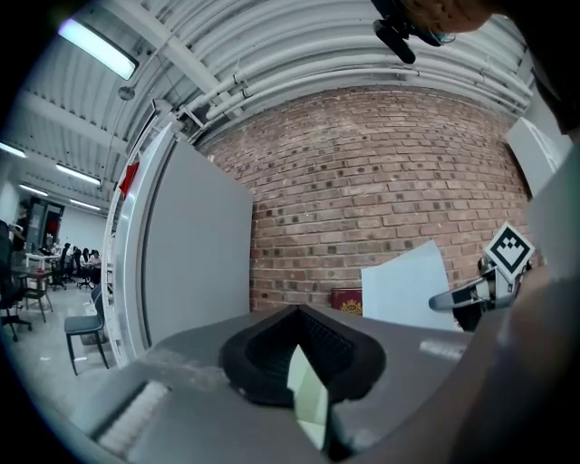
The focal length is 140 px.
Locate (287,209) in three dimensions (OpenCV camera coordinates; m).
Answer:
(-0.025, -0.136, 0.752)

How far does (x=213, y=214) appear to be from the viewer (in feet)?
1.619

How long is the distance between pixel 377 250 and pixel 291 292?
459mm

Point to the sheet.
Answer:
(408, 291)

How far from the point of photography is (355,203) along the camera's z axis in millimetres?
627

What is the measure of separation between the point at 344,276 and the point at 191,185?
0.721 metres

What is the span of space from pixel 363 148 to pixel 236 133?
3.904ft

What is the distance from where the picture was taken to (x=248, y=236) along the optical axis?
0.706 metres

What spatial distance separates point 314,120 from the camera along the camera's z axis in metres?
0.815

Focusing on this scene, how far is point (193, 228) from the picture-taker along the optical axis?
0.407 m

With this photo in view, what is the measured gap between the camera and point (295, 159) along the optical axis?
2.619ft

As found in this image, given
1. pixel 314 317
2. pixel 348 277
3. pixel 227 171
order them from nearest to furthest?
pixel 314 317 → pixel 348 277 → pixel 227 171

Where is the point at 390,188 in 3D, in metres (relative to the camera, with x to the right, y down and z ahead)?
(0.486, -0.230, 0.576)

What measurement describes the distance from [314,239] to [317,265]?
13.0 cm

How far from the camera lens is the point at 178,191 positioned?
1.170ft

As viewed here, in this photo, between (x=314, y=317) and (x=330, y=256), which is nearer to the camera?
(x=314, y=317)

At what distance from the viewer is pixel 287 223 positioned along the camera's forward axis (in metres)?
0.736

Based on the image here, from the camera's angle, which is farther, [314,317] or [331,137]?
[331,137]
